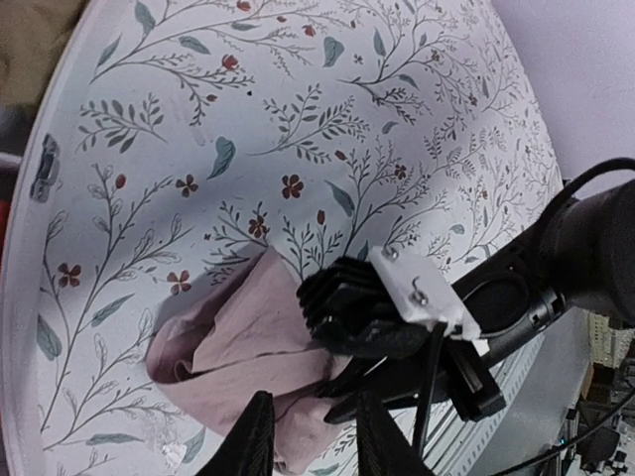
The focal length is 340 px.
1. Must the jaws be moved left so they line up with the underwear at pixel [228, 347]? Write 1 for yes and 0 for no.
1
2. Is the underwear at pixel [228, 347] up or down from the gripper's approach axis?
Move down.
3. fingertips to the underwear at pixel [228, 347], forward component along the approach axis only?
I'd say 2.8 inches.
